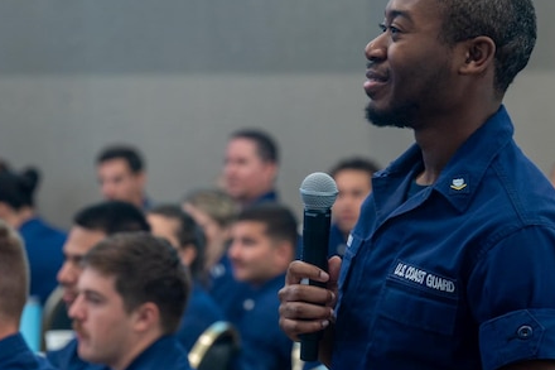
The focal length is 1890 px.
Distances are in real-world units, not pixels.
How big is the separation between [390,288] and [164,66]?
1116 centimetres

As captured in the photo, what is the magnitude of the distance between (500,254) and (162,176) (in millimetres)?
11325

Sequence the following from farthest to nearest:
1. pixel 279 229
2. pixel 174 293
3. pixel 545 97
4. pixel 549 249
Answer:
pixel 545 97
pixel 279 229
pixel 174 293
pixel 549 249

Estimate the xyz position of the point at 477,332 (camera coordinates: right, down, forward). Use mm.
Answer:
(256, 189, 2430)

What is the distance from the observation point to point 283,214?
8.83 metres

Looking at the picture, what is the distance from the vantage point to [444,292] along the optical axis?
2414 millimetres

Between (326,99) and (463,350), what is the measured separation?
1077 centimetres

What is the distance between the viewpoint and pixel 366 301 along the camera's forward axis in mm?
2587

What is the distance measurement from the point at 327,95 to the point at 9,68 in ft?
7.96

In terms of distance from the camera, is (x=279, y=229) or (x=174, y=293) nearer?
(x=174, y=293)

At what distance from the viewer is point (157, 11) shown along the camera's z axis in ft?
44.5

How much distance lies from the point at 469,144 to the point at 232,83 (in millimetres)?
10939

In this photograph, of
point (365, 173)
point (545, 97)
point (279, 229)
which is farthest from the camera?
point (545, 97)

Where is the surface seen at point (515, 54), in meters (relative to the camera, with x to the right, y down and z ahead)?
(0.32, -0.17, 2.54)

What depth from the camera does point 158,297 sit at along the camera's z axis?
5.25m

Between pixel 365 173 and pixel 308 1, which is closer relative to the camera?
pixel 365 173

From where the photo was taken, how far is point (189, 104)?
13.6 metres

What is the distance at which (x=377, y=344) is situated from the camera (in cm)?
252

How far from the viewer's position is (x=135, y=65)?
1363 cm

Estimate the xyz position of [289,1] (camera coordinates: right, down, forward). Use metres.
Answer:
(0.08, -1.27, 13.19)

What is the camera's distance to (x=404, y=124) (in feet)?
8.44

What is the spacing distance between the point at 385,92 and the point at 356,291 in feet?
0.92

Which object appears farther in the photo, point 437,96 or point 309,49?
point 309,49
